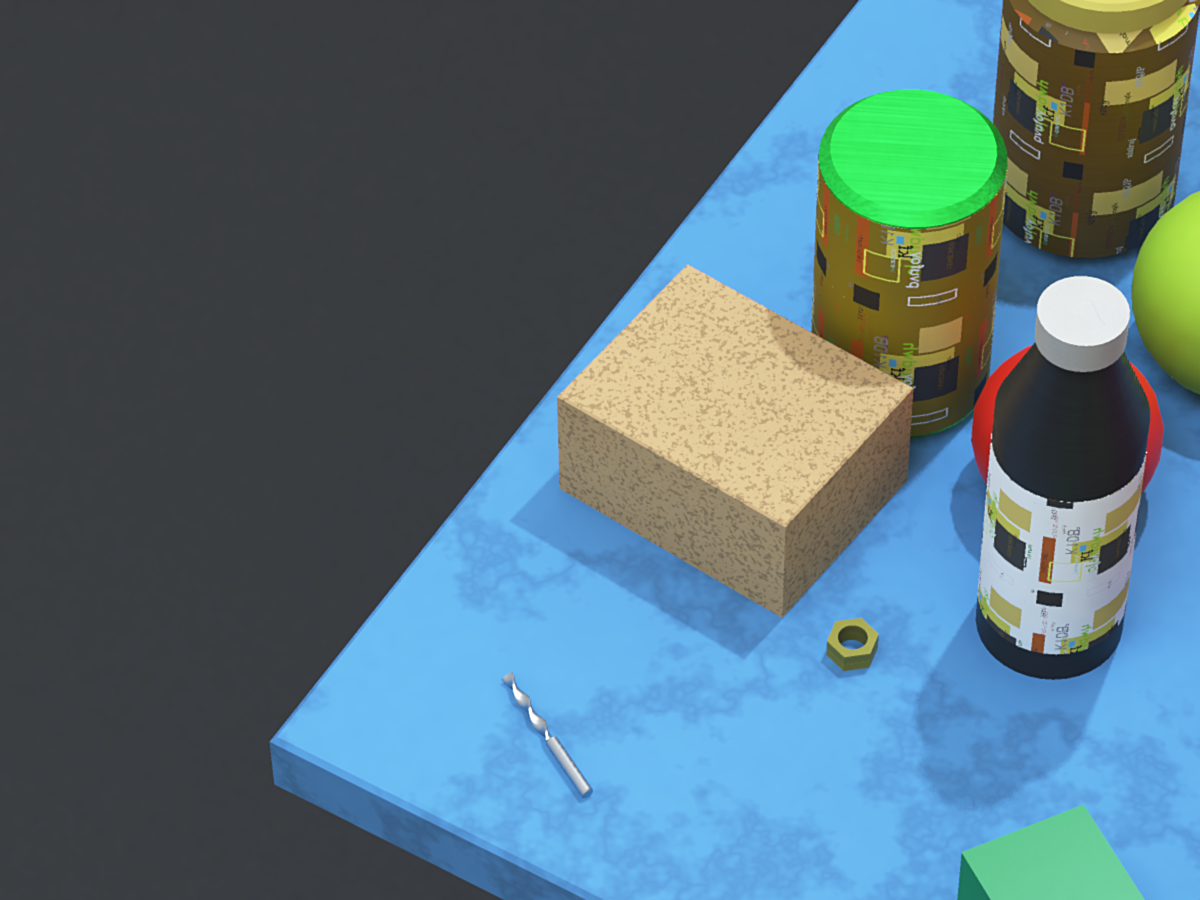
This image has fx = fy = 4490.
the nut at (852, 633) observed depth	1.6 m
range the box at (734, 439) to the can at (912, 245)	0.1 m
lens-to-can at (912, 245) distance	1.6 m
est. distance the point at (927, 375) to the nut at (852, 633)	0.1 m
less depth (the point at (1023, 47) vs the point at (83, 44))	The point at (1023, 47)
